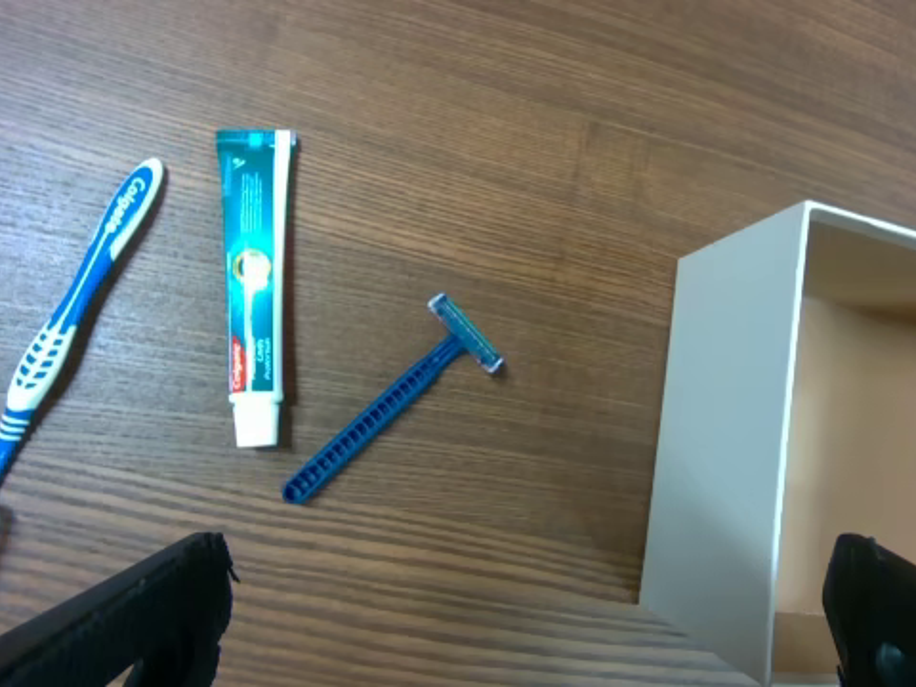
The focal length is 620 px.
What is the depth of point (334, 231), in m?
0.292
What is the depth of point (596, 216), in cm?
33.2
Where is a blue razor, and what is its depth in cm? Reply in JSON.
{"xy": [397, 397], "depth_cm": 28.5}
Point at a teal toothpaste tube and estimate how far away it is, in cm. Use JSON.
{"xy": [256, 283], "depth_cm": 26.3}
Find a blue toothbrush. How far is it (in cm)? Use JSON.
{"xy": [62, 327], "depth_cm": 24.7}
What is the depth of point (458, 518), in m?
0.293
